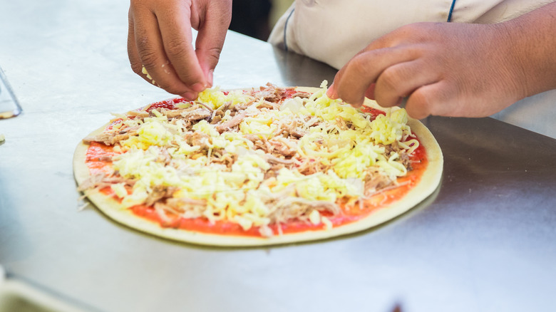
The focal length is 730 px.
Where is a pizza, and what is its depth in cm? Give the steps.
Pixel: (259, 167)
Edge pixels: (76, 169), (441, 161)
Size in pixels = sqrt((441 - 76)**2 + (169 - 161)**2) = 365 px
Real size ~ 32.0 cm
Distance = focal length * real size / size in pixels = 730 * 32.0 / 365 = 64.0 cm
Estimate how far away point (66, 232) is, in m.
0.59
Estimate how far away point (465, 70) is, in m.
0.61
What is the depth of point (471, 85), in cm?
61.8
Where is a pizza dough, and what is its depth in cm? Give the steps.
Pixel: (307, 235)
Edge pixels: (96, 206), (438, 184)
Size in pixels = sqrt((438 - 96)**2 + (206 - 184)**2) = 343 px
Real size ~ 28.1 cm
Distance = focal length * real size / size in pixels = 730 * 28.1 / 343 = 59.8 cm
